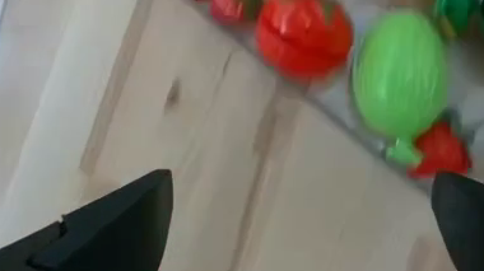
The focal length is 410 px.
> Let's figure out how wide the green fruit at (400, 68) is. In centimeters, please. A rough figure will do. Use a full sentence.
The breadth of the green fruit at (400, 68) is about 5cm.
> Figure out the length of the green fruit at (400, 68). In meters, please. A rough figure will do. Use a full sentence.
The longest measurement of the green fruit at (400, 68) is around 0.08m.
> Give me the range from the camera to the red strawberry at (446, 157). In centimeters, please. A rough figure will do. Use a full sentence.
The red strawberry at (446, 157) lies at roughly 22cm from the camera.
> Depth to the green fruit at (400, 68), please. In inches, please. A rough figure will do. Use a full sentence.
The range from the camera to the green fruit at (400, 68) is 9in.
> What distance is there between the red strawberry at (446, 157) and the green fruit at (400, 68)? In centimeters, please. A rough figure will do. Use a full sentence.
The segment joining the red strawberry at (446, 157) and the green fruit at (400, 68) has a length of 5cm.
